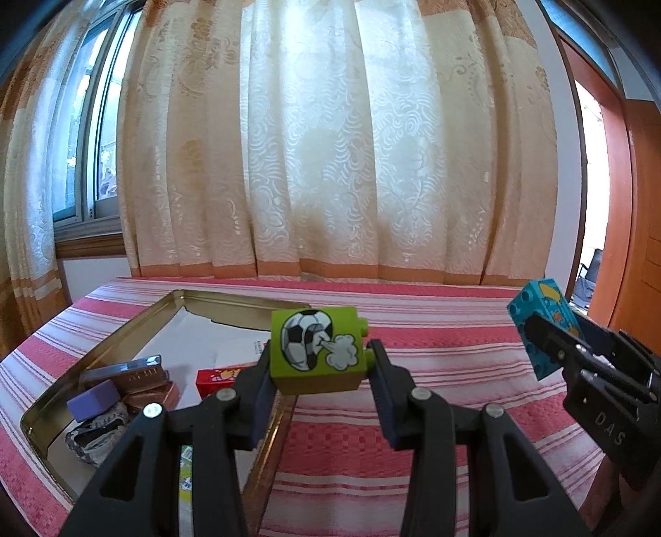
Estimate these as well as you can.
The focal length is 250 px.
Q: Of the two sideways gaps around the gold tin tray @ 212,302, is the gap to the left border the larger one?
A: no
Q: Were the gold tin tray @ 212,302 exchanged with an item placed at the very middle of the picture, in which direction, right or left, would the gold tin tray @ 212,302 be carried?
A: right
